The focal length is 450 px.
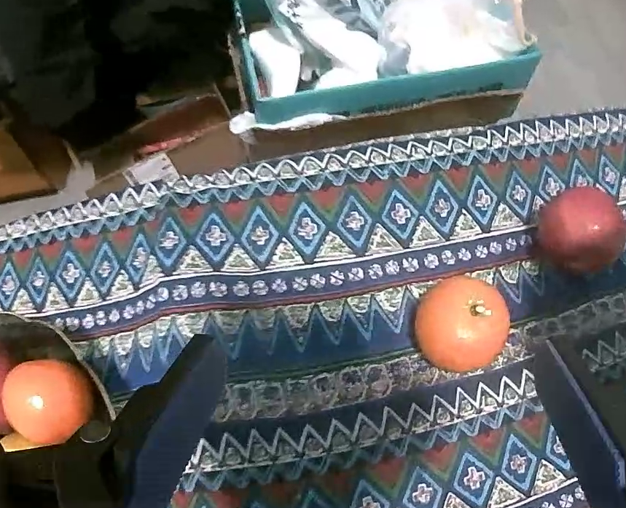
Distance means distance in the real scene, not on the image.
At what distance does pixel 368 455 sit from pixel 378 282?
127mm

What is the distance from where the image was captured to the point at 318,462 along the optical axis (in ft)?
0.88

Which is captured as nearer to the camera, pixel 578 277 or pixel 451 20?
pixel 578 277

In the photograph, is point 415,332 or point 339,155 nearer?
point 415,332

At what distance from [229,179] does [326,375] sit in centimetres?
16.9

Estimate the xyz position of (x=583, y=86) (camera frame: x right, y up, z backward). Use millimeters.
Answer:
(666, 414, -909)

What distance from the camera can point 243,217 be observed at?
33.9cm

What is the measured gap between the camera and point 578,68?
3.092ft

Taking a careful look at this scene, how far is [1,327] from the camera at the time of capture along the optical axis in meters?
0.28

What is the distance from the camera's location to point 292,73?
0.49 m

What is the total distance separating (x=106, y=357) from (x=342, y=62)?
38.8 centimetres

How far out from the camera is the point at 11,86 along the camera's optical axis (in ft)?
1.57

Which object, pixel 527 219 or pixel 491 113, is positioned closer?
pixel 527 219

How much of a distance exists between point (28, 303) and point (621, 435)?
40.7cm

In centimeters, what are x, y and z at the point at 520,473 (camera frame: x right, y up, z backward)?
(13.7, -15.7, -26.0)

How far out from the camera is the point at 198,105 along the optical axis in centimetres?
71.4

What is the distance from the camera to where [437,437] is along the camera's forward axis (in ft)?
0.91
